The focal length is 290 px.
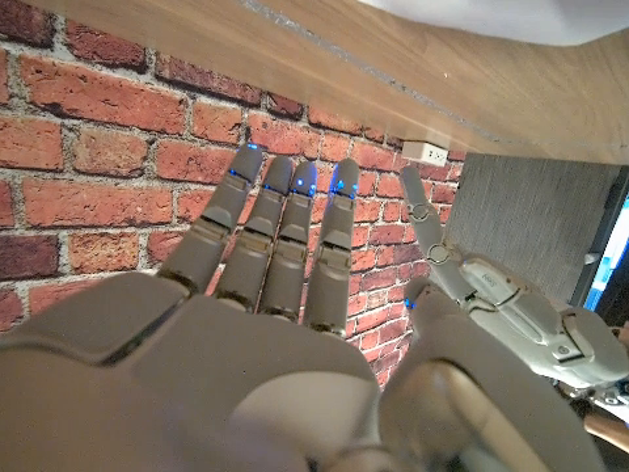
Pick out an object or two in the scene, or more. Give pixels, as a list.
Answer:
- paper (506,16)

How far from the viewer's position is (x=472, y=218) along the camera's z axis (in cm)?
200.1

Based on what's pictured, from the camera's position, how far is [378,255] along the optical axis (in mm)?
924

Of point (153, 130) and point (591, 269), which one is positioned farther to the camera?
point (591, 269)

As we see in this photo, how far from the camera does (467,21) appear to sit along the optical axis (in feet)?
0.694

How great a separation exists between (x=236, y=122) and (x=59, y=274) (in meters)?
0.356

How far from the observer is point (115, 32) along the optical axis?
0.386 metres

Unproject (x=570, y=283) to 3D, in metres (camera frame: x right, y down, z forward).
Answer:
(1.438, 0.250, 1.630)

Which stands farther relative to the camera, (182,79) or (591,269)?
(591,269)

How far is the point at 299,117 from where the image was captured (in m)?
0.623

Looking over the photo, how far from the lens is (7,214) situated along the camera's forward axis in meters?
0.379

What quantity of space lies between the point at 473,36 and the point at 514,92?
0.146 m

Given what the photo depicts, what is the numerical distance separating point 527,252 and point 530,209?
24.1 cm

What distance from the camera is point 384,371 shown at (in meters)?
1.128

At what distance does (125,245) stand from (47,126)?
6.89 inches

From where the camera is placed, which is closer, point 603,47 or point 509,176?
point 603,47

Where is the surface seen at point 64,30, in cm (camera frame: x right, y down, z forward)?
(-31.4, -23.7, 37.4)

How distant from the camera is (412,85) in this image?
0.384m
